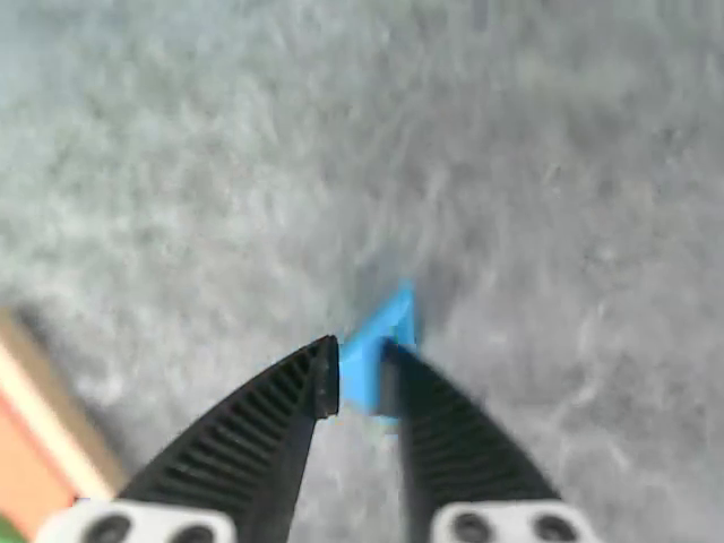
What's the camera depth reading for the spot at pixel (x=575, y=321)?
approximately 5.3 inches
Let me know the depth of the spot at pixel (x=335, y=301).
approximately 5.3 inches
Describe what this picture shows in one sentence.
A gripper with two black fingers is reaching around a small blue piece on a mottled grey surface, with part of a wood-edged orange object at the lower left.
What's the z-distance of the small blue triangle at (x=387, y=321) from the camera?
approximately 5.2 inches
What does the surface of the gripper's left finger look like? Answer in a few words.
Black with ridges across it
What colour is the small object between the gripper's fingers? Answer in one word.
Blue
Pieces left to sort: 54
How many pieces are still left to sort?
There are 54 pieces left to sort.
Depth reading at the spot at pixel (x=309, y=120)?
approximately 4.6 inches
